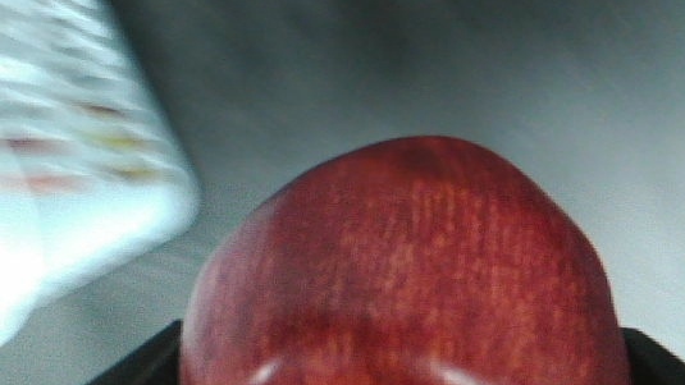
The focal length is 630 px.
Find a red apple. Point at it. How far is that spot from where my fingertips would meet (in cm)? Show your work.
Where the fingertips would meet: pixel (408, 371), depth ≈ 12.0 cm
Red apple: pixel (405, 370), depth ≈ 8.5 cm
Ahead = object depth − fingertip depth = 8.5 − 12.0 = -3.5 cm
Right of the fingertips ≈ 0.0 cm
Down from the fingertips ≈ -0.9 cm
Distance = √(ahead² + right² + down²) = √((-3.5)² + 0.0² + (-0.9)²) = 3.6 cm
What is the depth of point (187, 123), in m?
0.361
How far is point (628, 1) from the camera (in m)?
0.293
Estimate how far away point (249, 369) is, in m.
0.090
